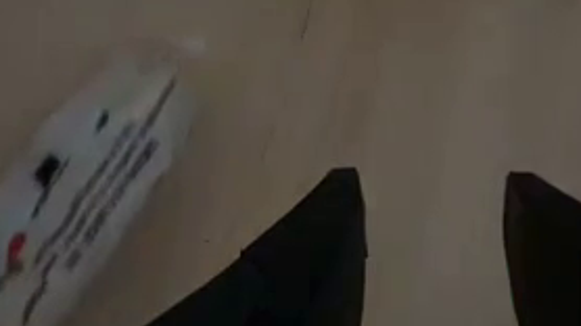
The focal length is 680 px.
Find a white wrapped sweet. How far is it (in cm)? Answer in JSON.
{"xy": [74, 199], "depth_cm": 15.0}
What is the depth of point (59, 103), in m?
0.15
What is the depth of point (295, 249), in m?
0.08
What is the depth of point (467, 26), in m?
0.23
